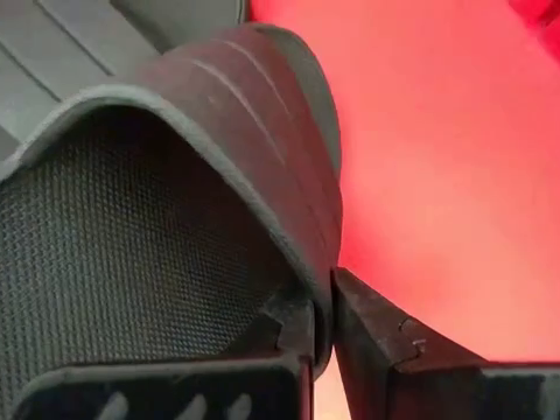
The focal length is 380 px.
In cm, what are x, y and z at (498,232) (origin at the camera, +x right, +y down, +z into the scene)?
(10.1, 1.1, 17.1)

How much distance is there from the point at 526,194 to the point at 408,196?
53 mm

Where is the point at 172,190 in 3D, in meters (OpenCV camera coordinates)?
(-0.035, -0.006, 0.124)

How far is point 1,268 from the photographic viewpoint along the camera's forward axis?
0.096 meters

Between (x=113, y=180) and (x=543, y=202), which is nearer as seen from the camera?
(x=113, y=180)

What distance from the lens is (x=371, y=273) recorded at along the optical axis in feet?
0.584

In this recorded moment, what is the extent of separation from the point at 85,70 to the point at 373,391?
0.499 ft

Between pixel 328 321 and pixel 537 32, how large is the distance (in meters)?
0.174

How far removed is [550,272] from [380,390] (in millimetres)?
146

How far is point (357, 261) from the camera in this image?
0.179 metres

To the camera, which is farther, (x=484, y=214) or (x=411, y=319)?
(x=484, y=214)

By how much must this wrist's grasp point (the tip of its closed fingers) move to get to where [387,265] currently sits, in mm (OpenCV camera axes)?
(39, 6, 68)

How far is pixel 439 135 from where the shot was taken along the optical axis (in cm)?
17.7

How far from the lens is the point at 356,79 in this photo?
184 millimetres

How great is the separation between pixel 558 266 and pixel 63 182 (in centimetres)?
19.8

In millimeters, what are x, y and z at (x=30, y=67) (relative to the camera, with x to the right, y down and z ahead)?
(-96, -55, 147)

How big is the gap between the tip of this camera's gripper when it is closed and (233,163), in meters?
0.049

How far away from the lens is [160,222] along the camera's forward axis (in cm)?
12.1

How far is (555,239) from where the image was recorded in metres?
0.167

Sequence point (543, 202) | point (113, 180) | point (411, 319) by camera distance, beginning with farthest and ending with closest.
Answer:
point (543, 202) > point (113, 180) > point (411, 319)

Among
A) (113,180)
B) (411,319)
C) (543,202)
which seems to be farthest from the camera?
(543,202)

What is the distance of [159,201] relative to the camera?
121mm

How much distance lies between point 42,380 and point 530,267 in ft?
0.624

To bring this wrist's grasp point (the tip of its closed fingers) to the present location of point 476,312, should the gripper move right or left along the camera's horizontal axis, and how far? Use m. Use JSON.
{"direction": "right", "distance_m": 0.078}

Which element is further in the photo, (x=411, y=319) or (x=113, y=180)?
(x=113, y=180)

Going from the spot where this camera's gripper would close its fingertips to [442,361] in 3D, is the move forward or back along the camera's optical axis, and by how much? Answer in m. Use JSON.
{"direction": "back", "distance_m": 0.051}

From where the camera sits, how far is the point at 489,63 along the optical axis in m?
0.176
